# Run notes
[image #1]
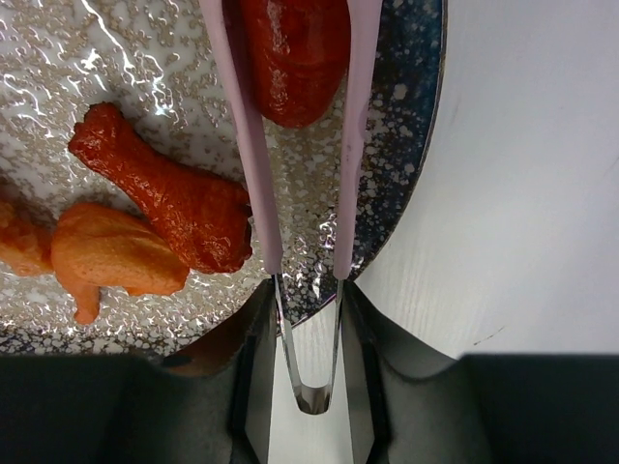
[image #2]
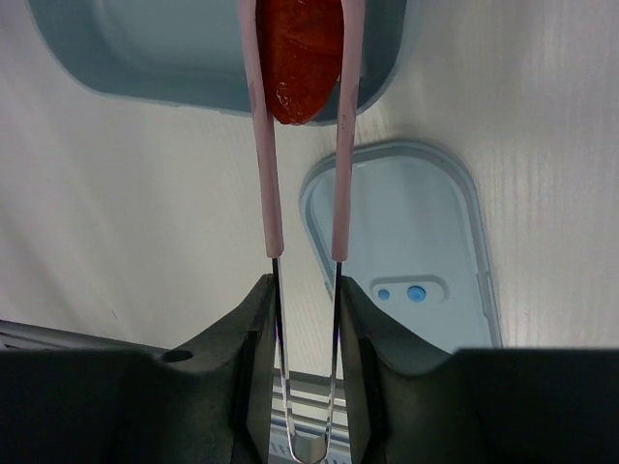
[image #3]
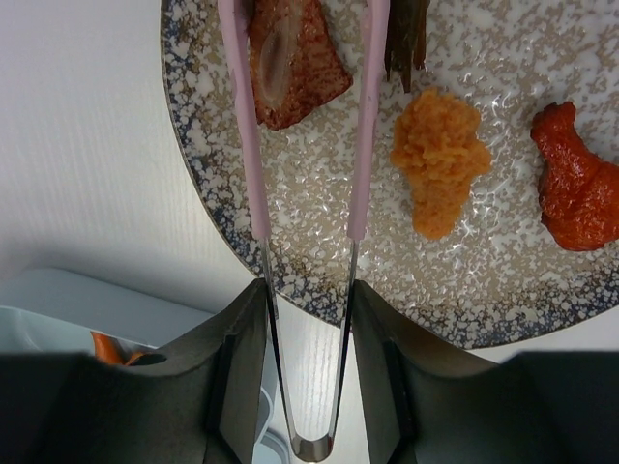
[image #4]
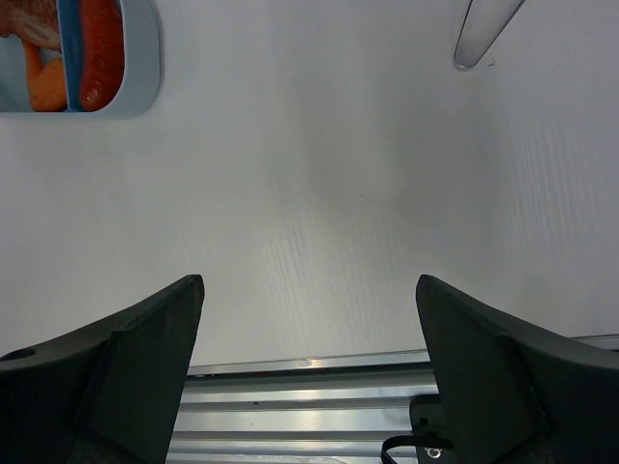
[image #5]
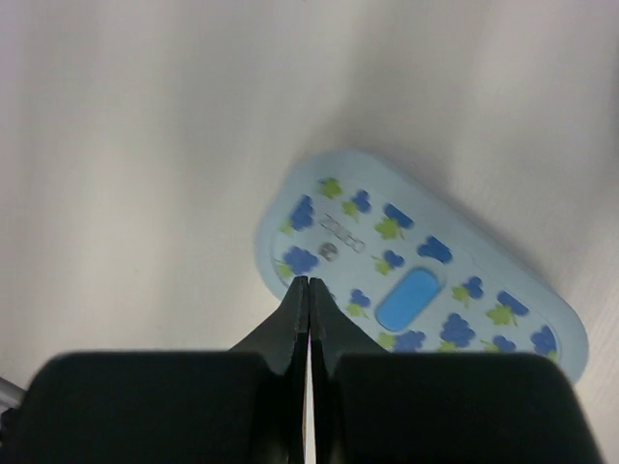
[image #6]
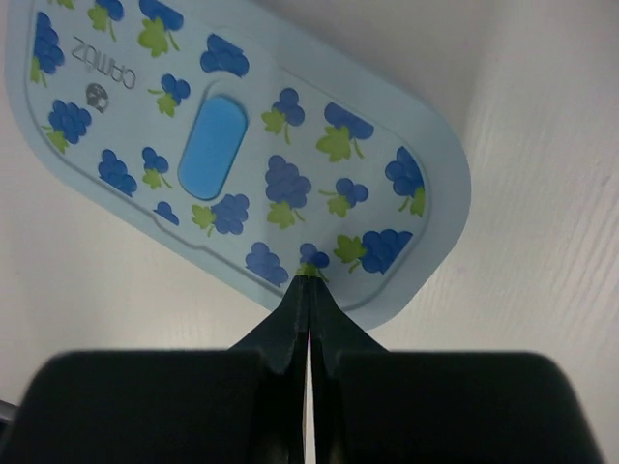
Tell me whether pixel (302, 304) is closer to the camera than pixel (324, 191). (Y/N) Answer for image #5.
Y.
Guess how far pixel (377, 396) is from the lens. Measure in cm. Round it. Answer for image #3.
9cm.
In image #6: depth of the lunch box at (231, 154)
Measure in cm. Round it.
14cm.
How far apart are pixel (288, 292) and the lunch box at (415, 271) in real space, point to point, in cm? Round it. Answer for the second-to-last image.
10cm.
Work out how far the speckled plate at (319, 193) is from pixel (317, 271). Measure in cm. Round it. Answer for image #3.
5cm.
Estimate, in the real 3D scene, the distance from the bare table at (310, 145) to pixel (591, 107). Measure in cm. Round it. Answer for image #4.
18cm.
